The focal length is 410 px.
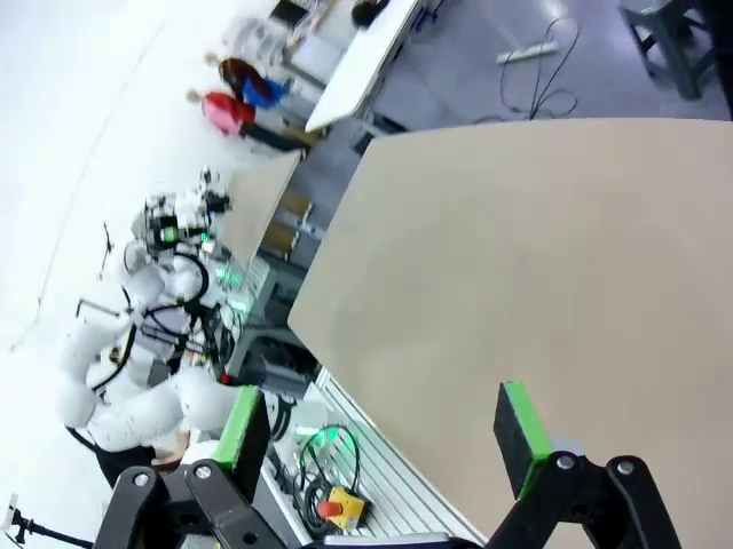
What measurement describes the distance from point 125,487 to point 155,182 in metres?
5.370

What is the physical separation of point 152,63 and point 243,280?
144.83 inches

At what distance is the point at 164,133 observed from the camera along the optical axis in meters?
4.463

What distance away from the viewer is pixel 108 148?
13.799ft

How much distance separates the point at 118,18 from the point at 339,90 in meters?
4.153

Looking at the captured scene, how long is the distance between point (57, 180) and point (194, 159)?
72.01 inches

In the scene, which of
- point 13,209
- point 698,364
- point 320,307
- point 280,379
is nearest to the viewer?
point 698,364

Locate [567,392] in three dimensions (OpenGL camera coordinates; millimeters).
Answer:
(234, -131, -440)

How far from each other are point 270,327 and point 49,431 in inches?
146.11

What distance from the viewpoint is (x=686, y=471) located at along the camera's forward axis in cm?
28.8

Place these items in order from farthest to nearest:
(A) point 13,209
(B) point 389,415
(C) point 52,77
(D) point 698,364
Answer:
(A) point 13,209
(C) point 52,77
(B) point 389,415
(D) point 698,364

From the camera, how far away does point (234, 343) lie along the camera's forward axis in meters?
2.016

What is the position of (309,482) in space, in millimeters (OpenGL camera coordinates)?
(-150, -517, -982)

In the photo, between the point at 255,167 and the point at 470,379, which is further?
the point at 255,167

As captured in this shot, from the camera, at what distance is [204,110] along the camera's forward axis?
4479mm

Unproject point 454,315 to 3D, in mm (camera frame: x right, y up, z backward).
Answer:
(136, -53, -649)

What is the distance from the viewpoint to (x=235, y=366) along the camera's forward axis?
2017 millimetres

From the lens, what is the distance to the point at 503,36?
2365mm

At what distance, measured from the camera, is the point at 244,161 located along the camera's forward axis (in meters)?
5.064

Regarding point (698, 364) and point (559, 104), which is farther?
point (559, 104)

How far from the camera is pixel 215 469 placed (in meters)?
0.101

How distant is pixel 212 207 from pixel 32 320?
4.547 m

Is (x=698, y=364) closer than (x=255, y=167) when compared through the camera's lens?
Yes
